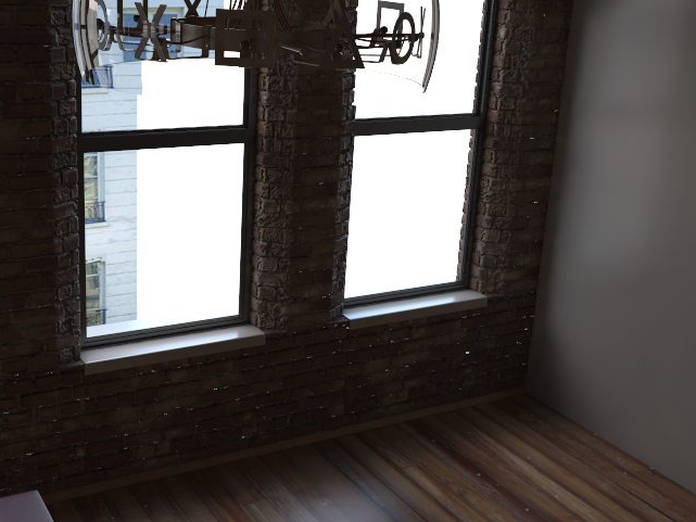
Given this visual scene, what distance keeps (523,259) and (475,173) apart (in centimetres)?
62

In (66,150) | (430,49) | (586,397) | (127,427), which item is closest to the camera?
(430,49)

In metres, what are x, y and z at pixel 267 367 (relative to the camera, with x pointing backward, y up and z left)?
(-5.03, -0.55, 0.42)

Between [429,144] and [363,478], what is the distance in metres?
1.84

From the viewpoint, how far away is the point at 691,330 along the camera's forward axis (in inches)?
197

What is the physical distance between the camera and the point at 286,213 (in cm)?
482

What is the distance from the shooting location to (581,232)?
18.2ft

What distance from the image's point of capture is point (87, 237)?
4.46m

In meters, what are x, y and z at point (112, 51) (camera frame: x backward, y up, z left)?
(-1.83, 0.41, 0.46)

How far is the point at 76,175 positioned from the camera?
4.25 metres

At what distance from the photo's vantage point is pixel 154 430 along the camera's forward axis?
4776 mm

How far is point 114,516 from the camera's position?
4504mm

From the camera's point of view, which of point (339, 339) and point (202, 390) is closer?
point (202, 390)

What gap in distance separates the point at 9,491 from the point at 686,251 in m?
3.51

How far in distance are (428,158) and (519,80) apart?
0.66 metres

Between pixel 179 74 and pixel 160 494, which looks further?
pixel 160 494

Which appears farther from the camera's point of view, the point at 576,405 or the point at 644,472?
the point at 576,405

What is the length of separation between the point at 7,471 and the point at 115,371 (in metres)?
0.67

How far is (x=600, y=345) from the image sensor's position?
554 cm

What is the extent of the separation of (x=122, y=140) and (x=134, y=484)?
1713 millimetres

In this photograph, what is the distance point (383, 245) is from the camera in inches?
213

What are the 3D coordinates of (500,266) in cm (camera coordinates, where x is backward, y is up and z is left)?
(-572, -3, -89)

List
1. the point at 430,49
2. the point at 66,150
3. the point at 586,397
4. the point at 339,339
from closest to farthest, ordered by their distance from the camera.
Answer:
1. the point at 430,49
2. the point at 66,150
3. the point at 339,339
4. the point at 586,397
